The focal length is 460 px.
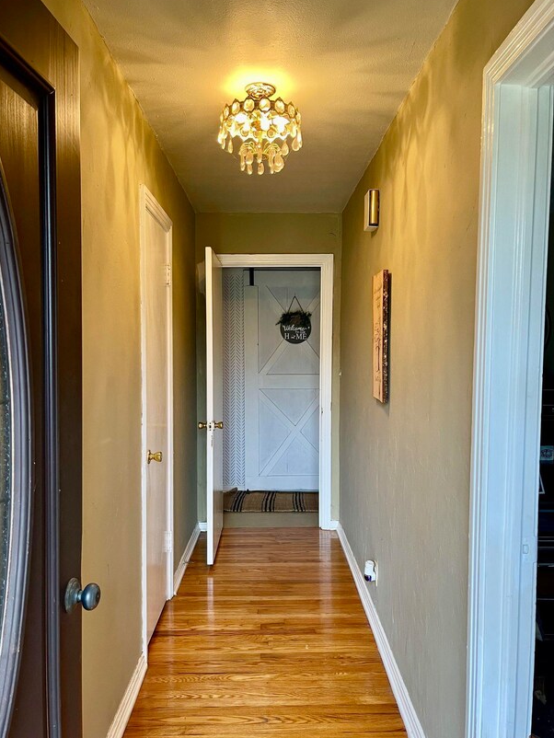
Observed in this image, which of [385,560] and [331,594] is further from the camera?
[331,594]

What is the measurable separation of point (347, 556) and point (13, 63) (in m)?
3.12

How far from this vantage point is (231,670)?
2018mm

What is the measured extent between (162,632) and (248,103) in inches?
95.7

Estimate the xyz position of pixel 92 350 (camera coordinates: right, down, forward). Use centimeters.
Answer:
(-58, -6, 145)

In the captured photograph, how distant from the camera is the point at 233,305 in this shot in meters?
4.74

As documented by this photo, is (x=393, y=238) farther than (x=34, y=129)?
Yes

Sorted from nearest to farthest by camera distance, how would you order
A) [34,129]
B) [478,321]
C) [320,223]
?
[34,129] → [478,321] → [320,223]

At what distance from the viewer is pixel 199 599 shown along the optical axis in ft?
8.55

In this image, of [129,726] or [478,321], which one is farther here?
[129,726]

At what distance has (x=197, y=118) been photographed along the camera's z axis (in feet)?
6.78

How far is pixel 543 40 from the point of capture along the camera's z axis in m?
0.92

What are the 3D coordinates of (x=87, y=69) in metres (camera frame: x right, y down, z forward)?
(-0.58, -0.92, 1.44)

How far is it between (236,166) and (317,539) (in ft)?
8.62

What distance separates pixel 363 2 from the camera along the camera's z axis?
1376mm

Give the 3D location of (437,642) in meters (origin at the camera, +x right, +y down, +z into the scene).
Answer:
(0.51, 0.87, 1.44)

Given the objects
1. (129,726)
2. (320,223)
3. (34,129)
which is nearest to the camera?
(34,129)

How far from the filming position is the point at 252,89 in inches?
71.2

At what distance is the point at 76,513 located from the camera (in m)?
0.85

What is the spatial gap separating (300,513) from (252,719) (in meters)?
2.32

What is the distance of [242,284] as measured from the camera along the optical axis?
4.73m

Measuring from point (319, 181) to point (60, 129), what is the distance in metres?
2.31

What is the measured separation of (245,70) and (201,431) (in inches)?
102
